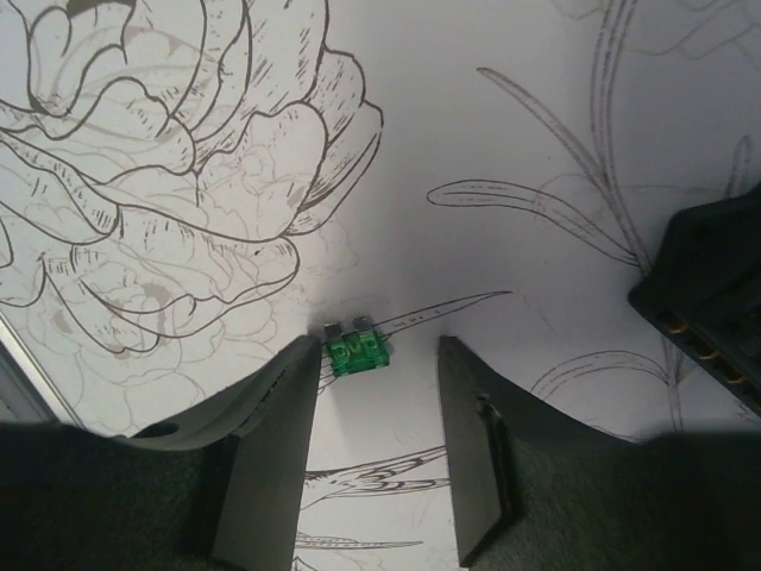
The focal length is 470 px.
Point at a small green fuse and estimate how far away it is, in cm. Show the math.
Location: (357, 352)
Edges: (327, 353), (386, 338)
Apparent size = √((386 − 327)² + (353 − 338)²) = 61 px
Physical size ≈ 1.9 cm
Depth = focal length × physical size / apparent size = 470 × 1.9 / 61 = 14.6 cm
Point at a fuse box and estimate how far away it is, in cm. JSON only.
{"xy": [710, 296], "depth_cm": 12.0}
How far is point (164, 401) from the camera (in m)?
0.165
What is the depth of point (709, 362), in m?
0.144
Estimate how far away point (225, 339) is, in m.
0.152
